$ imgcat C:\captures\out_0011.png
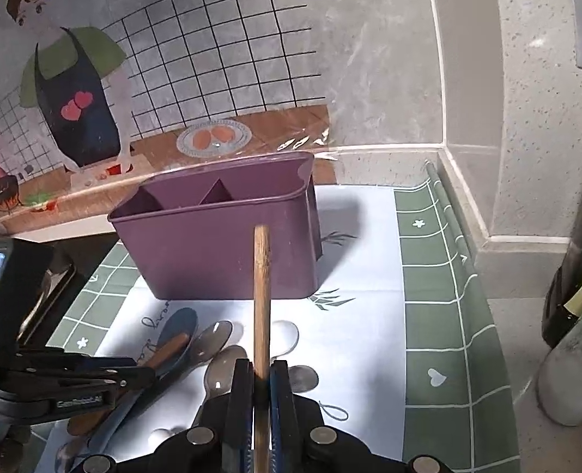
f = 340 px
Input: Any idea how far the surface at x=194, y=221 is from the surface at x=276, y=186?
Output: 0.090 m
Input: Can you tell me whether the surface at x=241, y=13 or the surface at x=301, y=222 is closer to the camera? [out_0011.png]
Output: The surface at x=301, y=222
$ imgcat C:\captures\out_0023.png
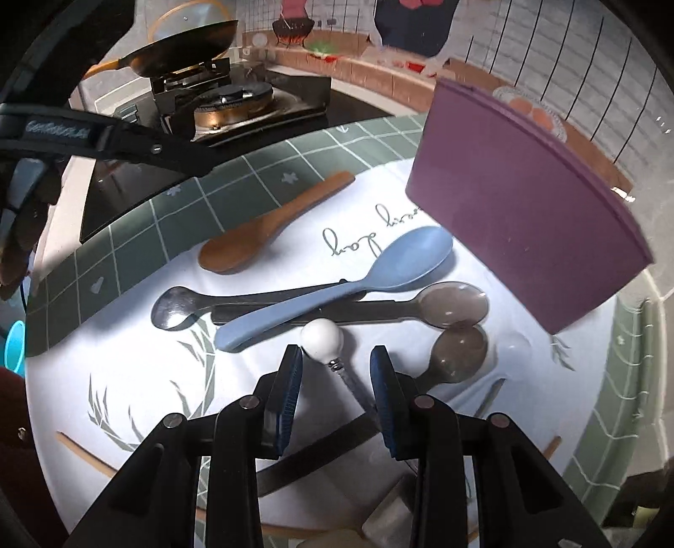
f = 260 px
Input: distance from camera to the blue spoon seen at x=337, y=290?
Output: 0.146 m
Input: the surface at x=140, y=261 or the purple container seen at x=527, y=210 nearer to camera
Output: The purple container seen at x=527, y=210
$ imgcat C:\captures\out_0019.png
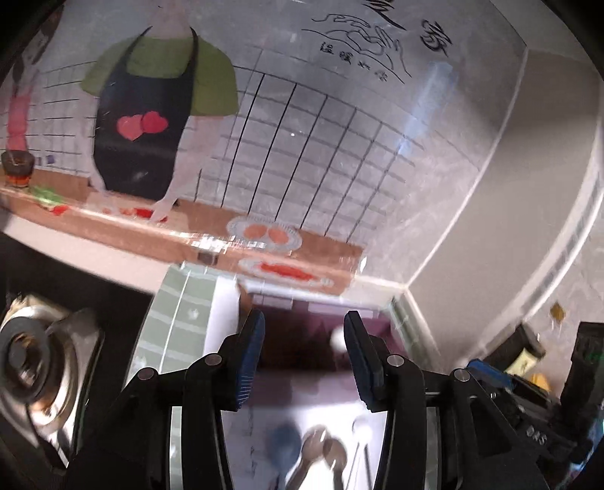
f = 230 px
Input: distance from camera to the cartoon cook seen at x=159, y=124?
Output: 0.224 m
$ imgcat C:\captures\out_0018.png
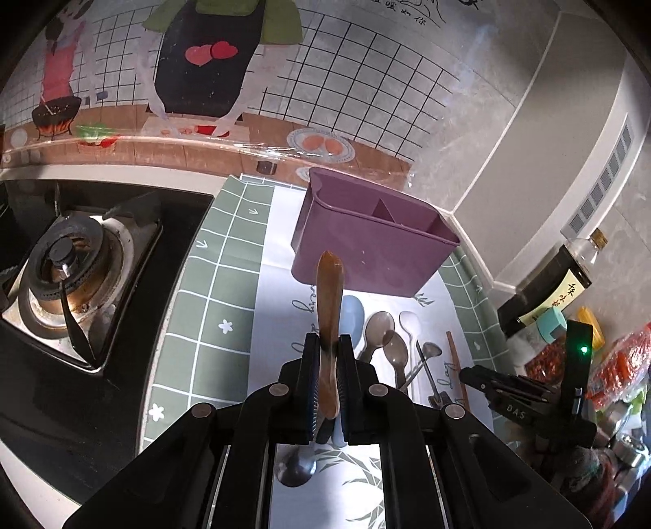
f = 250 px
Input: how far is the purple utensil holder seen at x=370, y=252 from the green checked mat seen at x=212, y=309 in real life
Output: 0.172 m
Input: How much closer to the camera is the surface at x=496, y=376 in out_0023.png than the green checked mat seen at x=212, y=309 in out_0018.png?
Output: 0.092 m
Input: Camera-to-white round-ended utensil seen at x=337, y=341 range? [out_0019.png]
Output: 0.253 m
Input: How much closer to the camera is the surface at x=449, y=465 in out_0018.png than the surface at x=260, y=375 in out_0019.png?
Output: 0.214 m
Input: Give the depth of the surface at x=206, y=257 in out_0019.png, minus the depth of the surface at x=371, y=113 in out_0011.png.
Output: -0.052 m
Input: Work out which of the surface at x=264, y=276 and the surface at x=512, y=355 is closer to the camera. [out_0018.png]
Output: The surface at x=264, y=276
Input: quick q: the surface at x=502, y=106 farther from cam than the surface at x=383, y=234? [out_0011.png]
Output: No
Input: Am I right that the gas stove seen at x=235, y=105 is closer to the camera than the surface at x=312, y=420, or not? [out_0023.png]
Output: No
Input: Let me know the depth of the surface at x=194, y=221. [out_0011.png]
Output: 0.265 m
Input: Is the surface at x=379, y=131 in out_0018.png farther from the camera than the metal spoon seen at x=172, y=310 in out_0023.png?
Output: Yes
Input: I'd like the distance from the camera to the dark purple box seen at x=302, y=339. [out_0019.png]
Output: 0.253 m
